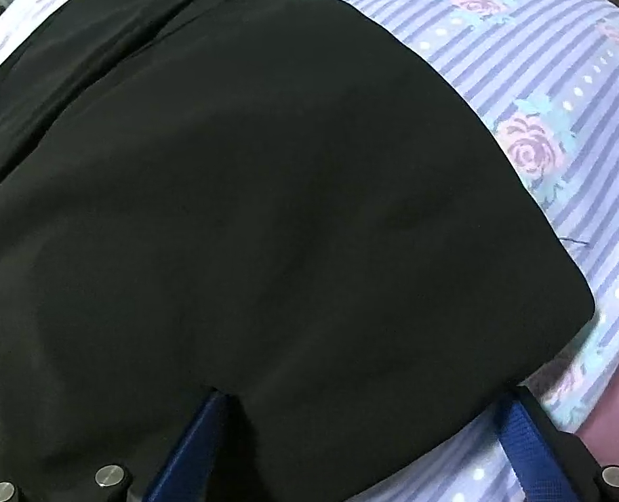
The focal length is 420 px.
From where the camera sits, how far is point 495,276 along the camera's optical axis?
0.09 metres

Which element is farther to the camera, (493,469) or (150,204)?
(150,204)

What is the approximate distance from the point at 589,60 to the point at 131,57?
0.22m

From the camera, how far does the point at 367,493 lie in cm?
9.6

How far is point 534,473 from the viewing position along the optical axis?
0.232ft

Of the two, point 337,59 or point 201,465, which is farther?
point 337,59

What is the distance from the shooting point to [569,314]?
0.284 ft

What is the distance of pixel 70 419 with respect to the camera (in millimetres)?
106

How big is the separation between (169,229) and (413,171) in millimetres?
73

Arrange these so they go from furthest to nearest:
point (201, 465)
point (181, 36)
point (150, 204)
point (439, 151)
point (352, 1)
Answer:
point (181, 36) → point (352, 1) → point (150, 204) → point (439, 151) → point (201, 465)

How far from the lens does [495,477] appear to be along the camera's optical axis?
93 millimetres

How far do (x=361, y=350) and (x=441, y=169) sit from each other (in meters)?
0.05

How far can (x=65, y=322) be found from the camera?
121 mm

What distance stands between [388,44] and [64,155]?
0.13m

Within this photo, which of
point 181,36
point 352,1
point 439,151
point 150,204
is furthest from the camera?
point 181,36

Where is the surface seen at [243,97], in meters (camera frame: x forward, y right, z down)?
(0.130, -0.022, -0.050)

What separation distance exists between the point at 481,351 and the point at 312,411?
0.137 feet

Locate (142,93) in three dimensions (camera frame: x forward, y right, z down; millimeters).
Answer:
(153, -69, -64)

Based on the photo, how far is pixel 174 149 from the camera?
130 millimetres

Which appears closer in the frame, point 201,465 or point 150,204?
point 201,465

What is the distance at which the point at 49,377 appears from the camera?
114 millimetres

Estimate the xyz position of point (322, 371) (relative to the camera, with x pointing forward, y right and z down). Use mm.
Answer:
(95, 3, 28)

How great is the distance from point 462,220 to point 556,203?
0.03 meters
